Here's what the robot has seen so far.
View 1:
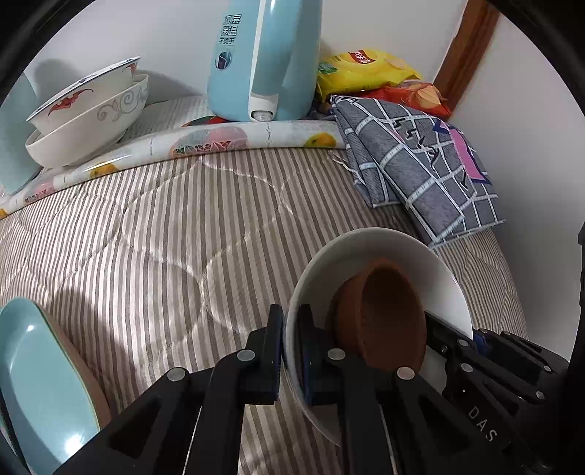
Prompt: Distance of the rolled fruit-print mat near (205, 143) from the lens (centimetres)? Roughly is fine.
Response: around 19 centimeters

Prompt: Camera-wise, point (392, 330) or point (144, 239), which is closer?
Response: point (392, 330)

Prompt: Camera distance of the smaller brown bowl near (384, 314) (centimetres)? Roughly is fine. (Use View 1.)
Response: around 13 centimeters

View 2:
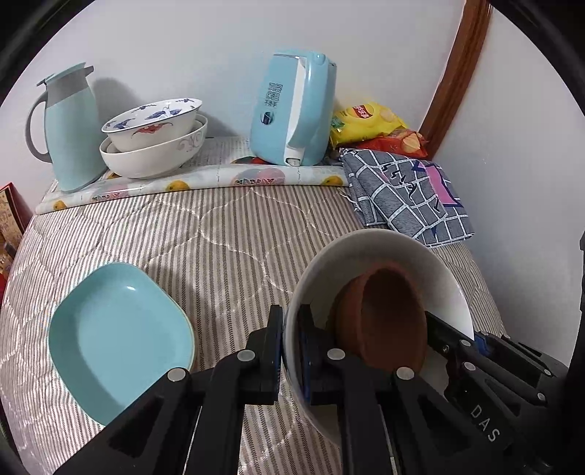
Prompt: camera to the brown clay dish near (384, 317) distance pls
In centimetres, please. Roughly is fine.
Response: around 13 centimeters

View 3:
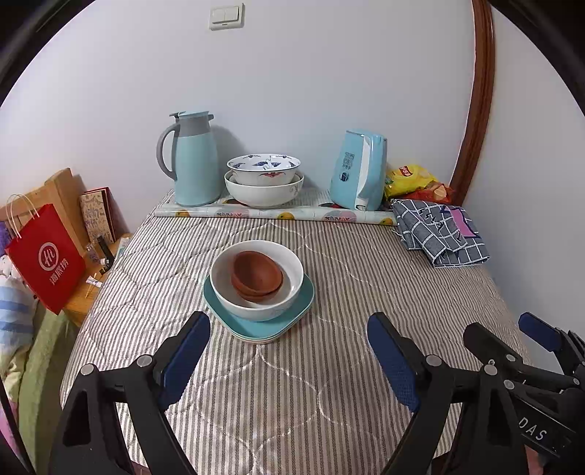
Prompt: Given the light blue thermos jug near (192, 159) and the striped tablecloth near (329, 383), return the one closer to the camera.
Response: the striped tablecloth

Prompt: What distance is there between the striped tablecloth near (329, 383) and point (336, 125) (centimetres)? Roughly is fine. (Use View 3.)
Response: around 61 centimeters

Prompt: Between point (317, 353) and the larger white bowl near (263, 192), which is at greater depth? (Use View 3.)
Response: the larger white bowl near (263, 192)

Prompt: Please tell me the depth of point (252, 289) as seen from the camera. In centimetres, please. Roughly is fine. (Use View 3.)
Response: around 27 centimeters

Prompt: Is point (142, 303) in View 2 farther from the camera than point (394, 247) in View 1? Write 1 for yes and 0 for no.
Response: 1

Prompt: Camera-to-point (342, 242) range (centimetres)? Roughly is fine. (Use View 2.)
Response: around 11 centimeters

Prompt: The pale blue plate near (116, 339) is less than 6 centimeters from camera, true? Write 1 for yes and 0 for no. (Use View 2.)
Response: 0

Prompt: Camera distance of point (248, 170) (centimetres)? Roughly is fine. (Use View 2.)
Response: around 31 centimeters

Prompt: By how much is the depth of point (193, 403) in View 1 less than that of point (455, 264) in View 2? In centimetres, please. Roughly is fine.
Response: 27 centimeters

